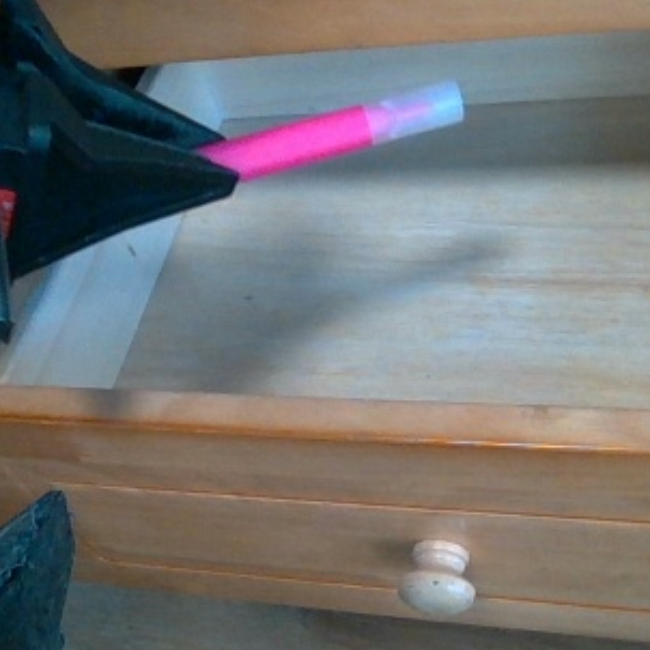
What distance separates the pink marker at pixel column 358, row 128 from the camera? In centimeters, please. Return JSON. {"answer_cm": 30.2}
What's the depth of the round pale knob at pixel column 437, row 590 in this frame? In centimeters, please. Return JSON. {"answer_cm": 26.7}
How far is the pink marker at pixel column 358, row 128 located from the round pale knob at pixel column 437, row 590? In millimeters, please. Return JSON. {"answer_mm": 158}
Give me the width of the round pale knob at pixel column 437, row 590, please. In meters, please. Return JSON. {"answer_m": 0.019}
